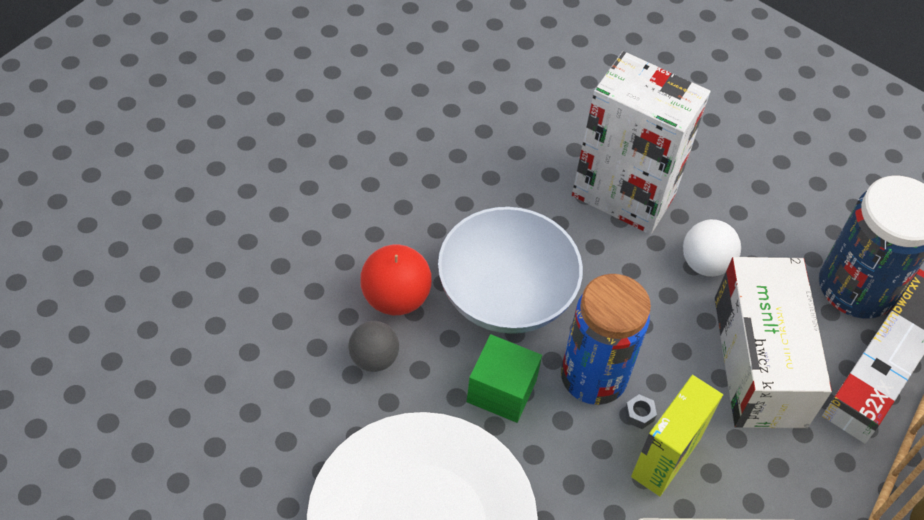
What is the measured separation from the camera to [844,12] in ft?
8.908

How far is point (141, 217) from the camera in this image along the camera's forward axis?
121.9 cm

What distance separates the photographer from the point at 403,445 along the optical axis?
3.550 ft

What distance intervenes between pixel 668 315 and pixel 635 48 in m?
0.360

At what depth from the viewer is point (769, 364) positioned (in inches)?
42.37

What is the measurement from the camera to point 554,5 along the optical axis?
4.660 feet

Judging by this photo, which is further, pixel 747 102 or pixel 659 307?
pixel 747 102

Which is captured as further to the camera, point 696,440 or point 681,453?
point 696,440

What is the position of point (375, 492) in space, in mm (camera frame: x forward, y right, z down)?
(1064, -76, 206)

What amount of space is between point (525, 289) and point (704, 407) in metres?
0.238

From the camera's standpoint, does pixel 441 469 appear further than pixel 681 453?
Yes

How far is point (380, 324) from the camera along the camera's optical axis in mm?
1114

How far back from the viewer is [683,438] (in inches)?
39.83

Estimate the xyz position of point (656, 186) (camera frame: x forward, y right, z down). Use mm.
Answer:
(1180, 191, -72)

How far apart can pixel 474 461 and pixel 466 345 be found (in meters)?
0.127

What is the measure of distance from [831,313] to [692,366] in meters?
0.161

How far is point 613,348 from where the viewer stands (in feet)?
3.392
